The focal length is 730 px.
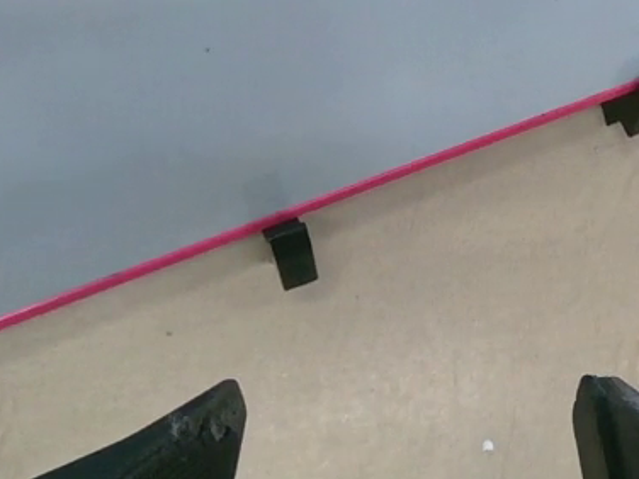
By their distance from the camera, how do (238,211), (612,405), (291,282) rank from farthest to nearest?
(291,282) → (238,211) → (612,405)

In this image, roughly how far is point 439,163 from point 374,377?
0.092 m

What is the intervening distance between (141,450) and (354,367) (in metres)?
0.192

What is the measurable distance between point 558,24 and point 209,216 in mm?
124

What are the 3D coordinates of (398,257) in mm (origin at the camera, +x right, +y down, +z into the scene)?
(32, 7, 294)

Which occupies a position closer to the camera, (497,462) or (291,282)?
(291,282)

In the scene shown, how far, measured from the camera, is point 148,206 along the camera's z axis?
0.694ft

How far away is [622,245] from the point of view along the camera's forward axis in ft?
1.036

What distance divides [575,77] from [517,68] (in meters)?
0.034

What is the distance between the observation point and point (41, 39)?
0.513ft

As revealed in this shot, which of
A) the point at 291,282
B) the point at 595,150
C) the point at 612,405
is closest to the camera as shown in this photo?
the point at 612,405

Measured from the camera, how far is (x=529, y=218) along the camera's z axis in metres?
0.305

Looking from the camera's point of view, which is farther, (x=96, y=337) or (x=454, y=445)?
(x=454, y=445)

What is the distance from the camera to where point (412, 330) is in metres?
0.298

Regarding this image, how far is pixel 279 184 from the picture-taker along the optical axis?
0.760 feet

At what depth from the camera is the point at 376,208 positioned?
0.291 metres

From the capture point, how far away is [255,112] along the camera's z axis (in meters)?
0.200

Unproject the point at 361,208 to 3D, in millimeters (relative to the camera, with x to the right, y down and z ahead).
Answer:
(17, -12, 289)

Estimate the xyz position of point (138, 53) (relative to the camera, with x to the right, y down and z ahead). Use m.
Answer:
(-0.038, -0.040, 0.169)

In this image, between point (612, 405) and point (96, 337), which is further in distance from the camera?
point (96, 337)

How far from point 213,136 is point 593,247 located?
0.189 metres

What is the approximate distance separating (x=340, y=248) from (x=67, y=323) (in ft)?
0.325

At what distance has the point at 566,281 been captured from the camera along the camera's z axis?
0.311 metres
